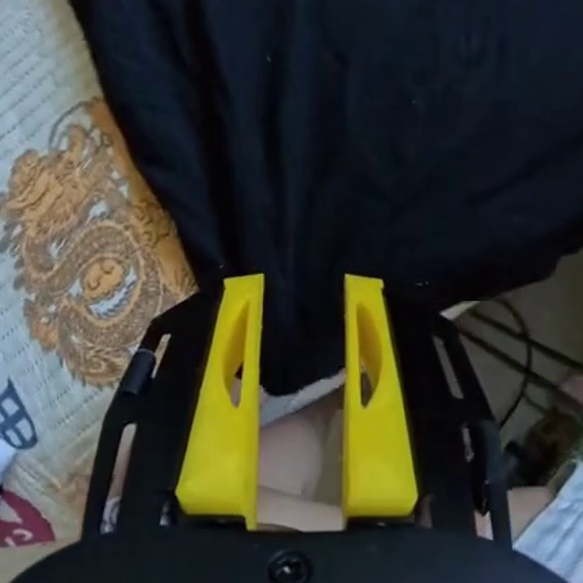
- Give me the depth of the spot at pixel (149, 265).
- Roughly 22.5 centimeters.
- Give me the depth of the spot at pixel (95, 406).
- Roughly 23.1 centimeters.
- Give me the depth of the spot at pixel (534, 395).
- Roughly 81.7 centimeters.
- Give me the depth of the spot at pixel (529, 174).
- Roughly 22.0 centimeters.
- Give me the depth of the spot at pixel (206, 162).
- Roughly 21.5 centimeters.
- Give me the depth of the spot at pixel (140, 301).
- Roughly 22.6 centimeters.
